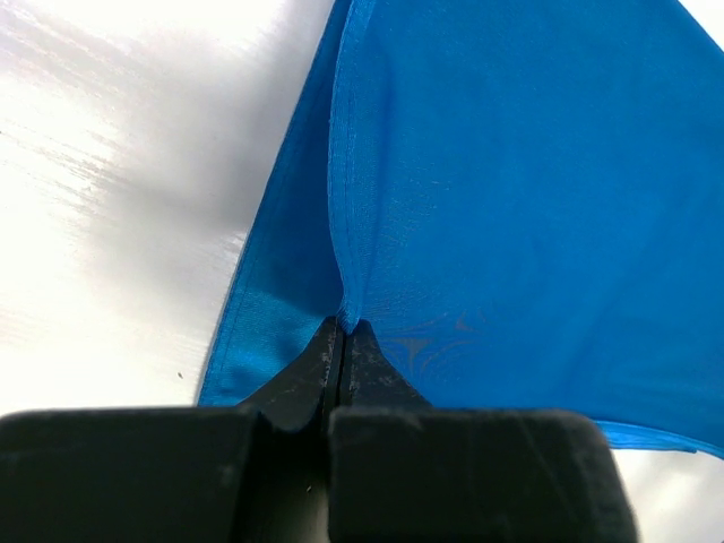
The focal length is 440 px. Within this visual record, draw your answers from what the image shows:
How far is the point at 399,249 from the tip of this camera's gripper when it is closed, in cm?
6.4

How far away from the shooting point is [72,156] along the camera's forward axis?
142mm

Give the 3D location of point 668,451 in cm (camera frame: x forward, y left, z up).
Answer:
(42.2, -29.2, -16.8)

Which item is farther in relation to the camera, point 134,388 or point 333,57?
point 134,388

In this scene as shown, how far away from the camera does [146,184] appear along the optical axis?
15.4cm

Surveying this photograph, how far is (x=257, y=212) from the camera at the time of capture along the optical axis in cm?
17.3

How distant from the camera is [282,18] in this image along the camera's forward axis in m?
0.145

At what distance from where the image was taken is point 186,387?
19.8 centimetres

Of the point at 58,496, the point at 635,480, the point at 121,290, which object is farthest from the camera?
the point at 635,480

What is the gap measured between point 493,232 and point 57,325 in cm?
19.0

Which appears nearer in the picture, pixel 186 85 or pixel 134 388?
pixel 186 85

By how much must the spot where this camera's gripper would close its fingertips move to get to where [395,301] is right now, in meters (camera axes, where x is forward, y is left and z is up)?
(0.065, -0.020, 0.005)

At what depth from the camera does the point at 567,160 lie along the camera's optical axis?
211 millimetres

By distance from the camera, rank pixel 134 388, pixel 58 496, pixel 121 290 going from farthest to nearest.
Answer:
pixel 134 388 > pixel 121 290 > pixel 58 496

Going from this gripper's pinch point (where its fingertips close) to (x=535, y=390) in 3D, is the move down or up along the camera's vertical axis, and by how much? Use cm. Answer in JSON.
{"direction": "down", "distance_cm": 5.7}

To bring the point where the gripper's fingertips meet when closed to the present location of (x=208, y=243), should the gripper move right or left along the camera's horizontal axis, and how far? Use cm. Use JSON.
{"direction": "left", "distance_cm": 5.5}

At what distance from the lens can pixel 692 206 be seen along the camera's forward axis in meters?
0.257

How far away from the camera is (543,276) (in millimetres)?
241

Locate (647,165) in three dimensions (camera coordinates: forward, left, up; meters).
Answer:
(0.230, -0.148, 0.059)

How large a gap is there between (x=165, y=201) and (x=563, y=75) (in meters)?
0.171

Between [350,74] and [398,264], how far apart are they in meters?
0.084

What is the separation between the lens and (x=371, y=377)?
9.1 centimetres

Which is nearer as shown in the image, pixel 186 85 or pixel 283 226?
pixel 186 85

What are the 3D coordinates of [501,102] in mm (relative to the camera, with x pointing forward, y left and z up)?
(185, -57, 74)

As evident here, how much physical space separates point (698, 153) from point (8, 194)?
0.316 metres

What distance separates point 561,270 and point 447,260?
0.247 feet

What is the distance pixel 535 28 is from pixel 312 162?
0.104m
